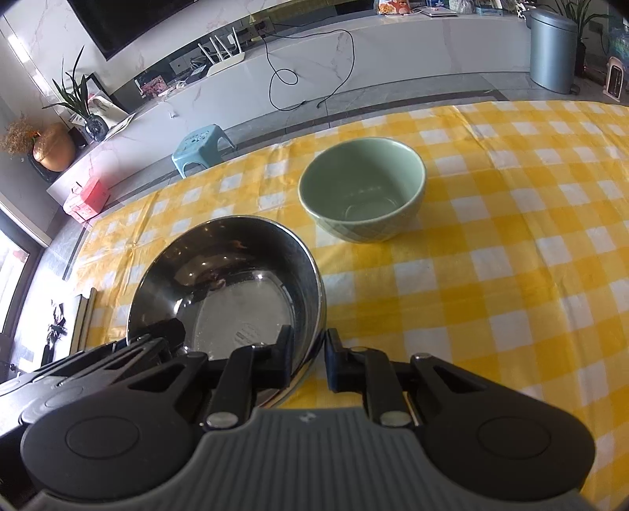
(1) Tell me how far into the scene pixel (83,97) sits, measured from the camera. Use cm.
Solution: Roughly 103.9 centimeters from the viewpoint.
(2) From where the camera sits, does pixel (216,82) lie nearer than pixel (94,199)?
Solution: Yes.
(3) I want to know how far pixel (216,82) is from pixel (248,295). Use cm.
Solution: I'd say 124.9 centimeters.
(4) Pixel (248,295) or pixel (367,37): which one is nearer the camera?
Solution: The closer one is pixel (248,295).
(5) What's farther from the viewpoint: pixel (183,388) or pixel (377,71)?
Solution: It's pixel (377,71).
